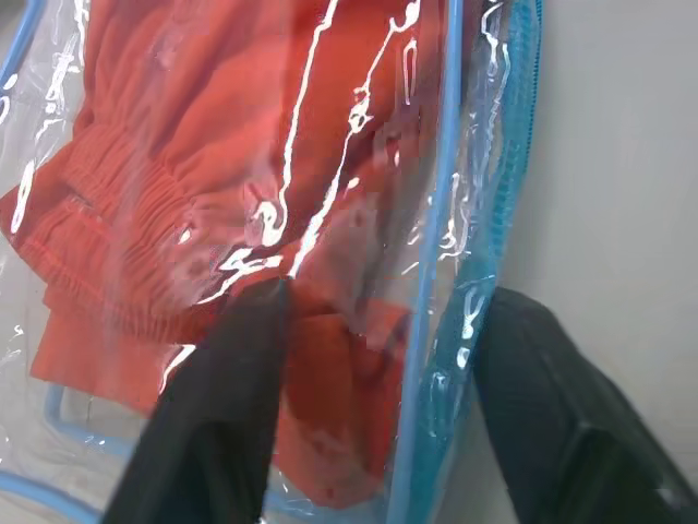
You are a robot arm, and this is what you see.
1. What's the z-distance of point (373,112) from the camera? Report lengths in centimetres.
10.6 centimetres
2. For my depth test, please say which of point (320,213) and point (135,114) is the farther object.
point (135,114)
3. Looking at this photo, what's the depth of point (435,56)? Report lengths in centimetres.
10.4 centimetres
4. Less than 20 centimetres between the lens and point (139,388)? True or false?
true
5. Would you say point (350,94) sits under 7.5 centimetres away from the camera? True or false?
false
